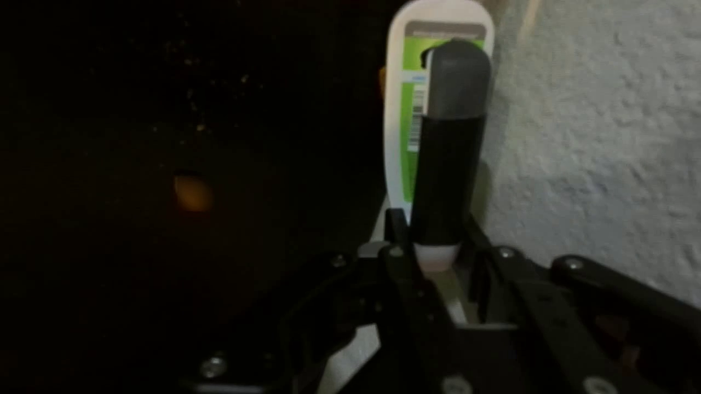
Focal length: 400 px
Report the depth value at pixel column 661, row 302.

10.2 cm

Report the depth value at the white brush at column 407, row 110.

15.2 cm

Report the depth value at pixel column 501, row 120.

16.2 cm

